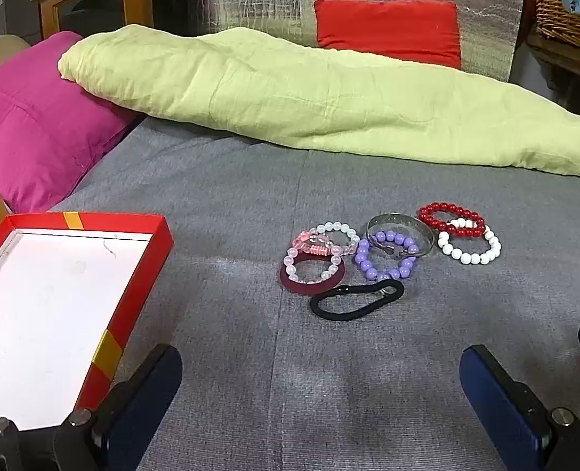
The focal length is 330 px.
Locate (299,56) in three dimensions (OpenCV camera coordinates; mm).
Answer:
(11, -295, 482)

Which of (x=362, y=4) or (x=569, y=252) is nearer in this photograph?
(x=569, y=252)

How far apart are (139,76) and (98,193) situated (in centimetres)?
16.7

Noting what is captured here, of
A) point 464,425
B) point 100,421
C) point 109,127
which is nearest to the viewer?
point 100,421

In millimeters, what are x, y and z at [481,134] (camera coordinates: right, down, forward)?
(269, -149, 393)

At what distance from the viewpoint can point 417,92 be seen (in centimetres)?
41.1

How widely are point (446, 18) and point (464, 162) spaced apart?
616mm

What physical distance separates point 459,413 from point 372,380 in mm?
60

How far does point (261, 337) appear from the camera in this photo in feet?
0.70

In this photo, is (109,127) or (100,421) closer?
(100,421)

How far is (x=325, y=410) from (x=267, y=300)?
94 mm

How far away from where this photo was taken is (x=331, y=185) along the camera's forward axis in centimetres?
35.0

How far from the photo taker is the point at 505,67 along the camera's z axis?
742 millimetres

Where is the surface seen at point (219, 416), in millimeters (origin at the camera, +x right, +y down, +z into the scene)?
(-44, 105, 169)

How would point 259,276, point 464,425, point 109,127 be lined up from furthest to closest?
point 109,127 → point 259,276 → point 464,425

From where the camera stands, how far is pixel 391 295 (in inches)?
9.04

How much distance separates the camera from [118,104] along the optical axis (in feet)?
1.33

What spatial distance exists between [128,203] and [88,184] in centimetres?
10.7

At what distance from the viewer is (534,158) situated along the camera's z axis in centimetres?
38.0

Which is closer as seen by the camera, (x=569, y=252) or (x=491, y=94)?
(x=569, y=252)

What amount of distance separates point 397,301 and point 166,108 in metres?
0.38

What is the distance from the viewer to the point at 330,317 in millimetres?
220

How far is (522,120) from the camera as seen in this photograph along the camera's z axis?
15.06 inches
